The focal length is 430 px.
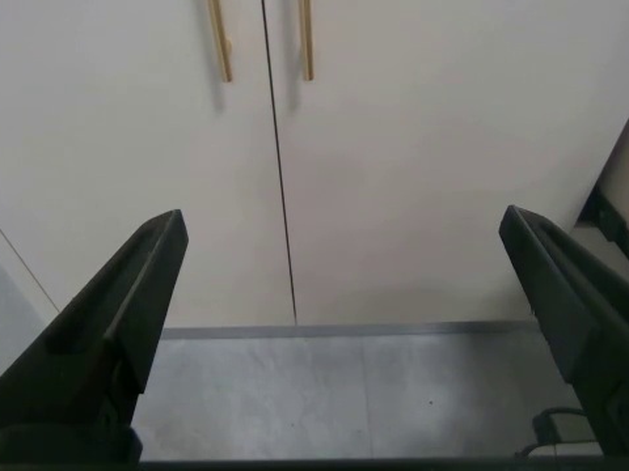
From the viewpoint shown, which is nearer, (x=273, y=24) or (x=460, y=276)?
(x=273, y=24)

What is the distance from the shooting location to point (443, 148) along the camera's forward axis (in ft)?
1.687

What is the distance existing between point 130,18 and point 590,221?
24.98 inches

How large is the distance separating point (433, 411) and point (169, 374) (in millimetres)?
519

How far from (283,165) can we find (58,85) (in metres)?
0.256

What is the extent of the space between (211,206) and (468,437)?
0.599m

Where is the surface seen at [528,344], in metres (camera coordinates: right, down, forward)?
(0.440, 0.225, 0.858)

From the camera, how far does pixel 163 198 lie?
21.69 inches

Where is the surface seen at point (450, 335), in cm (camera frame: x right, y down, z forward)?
(28.4, 21.0, 88.1)

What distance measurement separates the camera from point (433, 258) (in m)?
0.657

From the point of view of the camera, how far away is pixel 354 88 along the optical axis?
17.95 inches

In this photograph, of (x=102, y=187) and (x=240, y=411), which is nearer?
(x=102, y=187)

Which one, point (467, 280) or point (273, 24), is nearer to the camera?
point (273, 24)

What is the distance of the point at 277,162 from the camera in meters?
0.522

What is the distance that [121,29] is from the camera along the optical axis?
403 millimetres

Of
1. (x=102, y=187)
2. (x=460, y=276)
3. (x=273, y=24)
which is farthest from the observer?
(x=460, y=276)

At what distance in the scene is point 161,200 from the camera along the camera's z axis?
55.4 centimetres

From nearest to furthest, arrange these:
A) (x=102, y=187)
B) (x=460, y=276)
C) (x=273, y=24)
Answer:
(x=273, y=24)
(x=102, y=187)
(x=460, y=276)

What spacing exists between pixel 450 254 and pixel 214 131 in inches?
15.46

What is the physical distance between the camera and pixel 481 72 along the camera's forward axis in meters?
0.448

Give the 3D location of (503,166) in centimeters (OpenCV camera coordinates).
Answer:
(24.1, -8.8, 53.6)

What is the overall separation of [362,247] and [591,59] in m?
0.359

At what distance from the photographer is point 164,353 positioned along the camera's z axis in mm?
874
